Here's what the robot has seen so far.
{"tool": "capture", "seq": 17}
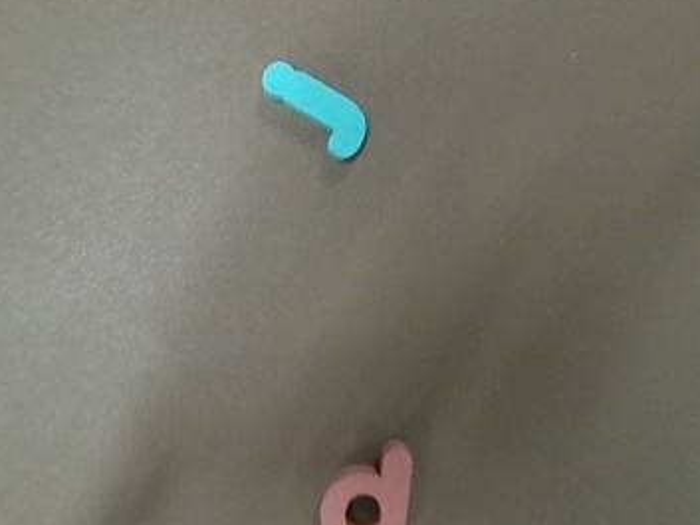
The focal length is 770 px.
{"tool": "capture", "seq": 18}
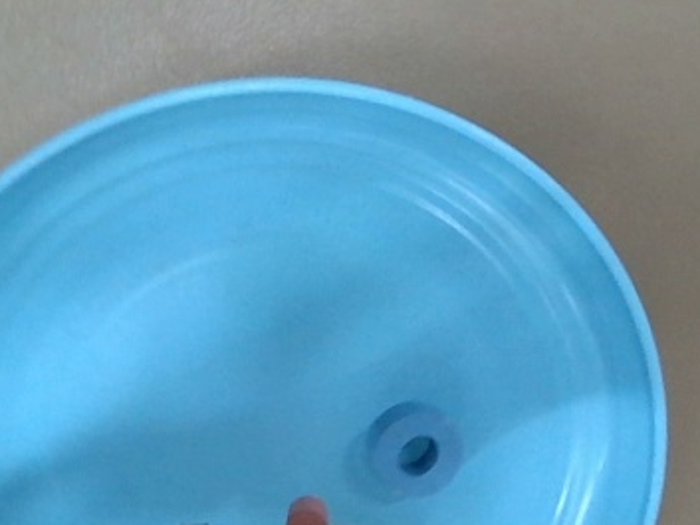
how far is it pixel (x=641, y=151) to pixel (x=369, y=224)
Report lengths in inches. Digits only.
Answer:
3.1
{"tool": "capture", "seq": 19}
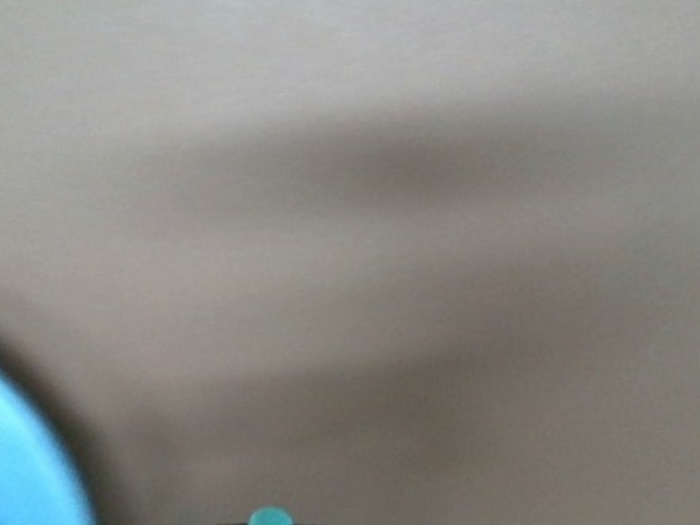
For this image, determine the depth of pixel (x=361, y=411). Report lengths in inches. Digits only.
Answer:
10.9
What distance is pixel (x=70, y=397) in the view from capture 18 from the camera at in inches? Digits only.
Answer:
7.4
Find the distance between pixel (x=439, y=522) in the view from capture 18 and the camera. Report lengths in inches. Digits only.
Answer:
8.4
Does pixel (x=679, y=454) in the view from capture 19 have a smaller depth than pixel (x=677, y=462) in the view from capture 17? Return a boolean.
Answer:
false
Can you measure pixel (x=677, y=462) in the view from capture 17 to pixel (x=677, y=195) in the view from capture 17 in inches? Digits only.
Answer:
3.2
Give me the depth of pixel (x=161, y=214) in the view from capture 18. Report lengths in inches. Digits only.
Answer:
7.2
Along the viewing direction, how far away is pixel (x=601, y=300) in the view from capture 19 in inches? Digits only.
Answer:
10.3
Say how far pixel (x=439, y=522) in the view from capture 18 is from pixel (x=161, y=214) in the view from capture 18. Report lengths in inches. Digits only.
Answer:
4.5
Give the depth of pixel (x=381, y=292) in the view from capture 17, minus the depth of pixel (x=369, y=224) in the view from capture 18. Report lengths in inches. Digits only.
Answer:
1.2
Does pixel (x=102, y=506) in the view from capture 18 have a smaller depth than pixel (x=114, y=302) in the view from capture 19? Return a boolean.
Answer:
true
